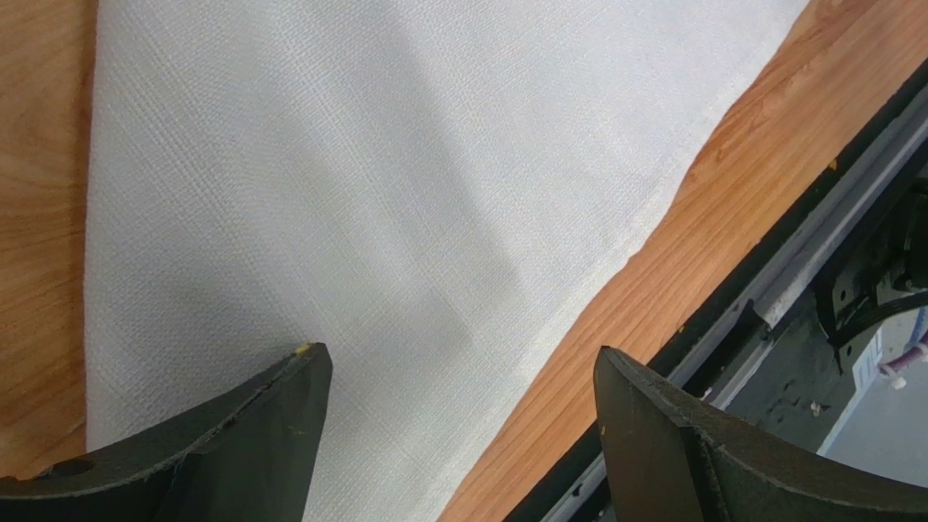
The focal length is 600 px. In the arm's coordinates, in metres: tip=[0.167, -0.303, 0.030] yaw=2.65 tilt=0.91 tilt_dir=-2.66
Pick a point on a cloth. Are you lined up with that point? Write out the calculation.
Cloth: pixel (390, 160)
Going straight down, the gripper lands at: (406, 342)
Gap right in the picture ≈ -0.006 m
Gap up in the picture ≈ 0.050 m
Picture right, in the arm's axes = (cos(yaw), sin(yaw)) = (cos(2.65), sin(2.65)) = (-0.882, 0.472)
Picture up, in the arm's axes = (-sin(yaw), cos(yaw)) = (-0.472, -0.882)
Move = gap right * picture right + gap up * picture up = -0.006 * (-0.882, 0.472) + 0.050 * (-0.472, -0.882) = (-0.018, -0.047) m
Target = tip + move = (0.167, -0.303) + (-0.018, -0.047) = (0.149, -0.350) m
Distance to move = sqrt((-0.018)^2 + (-0.047)^2) = 0.050 m
Lined up (within 0.02 m)? 0.050 >= 0.02, so no
